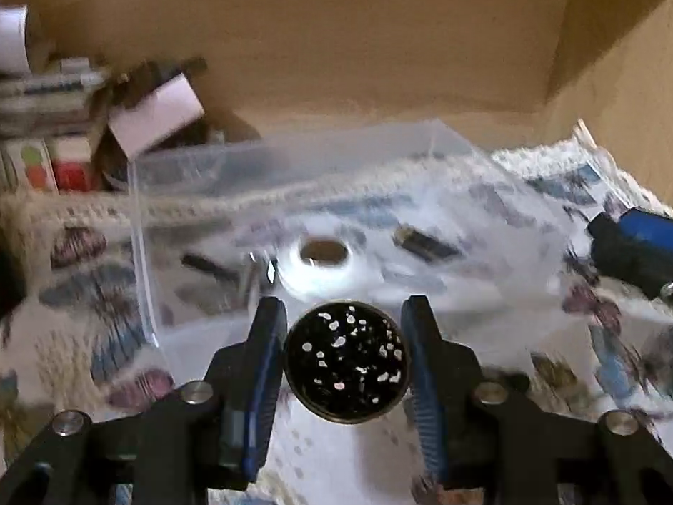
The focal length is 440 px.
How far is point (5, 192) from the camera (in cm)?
24.0
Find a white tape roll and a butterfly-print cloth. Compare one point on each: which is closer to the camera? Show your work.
White tape roll: at (321, 263), depth ≈ 26.3 cm
Butterfly-print cloth: at (317, 467), depth ≈ 18.9 cm
Depths: 18.9 < 26.3
Answer: butterfly-print cloth
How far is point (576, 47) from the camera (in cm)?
46.3
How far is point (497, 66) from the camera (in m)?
0.49
